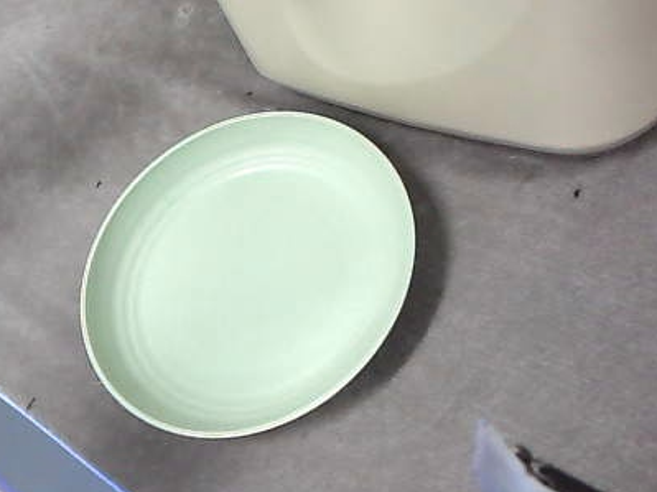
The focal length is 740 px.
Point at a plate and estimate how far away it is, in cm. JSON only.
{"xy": [251, 270], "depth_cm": 42.8}
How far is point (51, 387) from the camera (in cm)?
46.2
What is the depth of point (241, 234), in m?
0.442
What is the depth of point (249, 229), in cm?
44.1
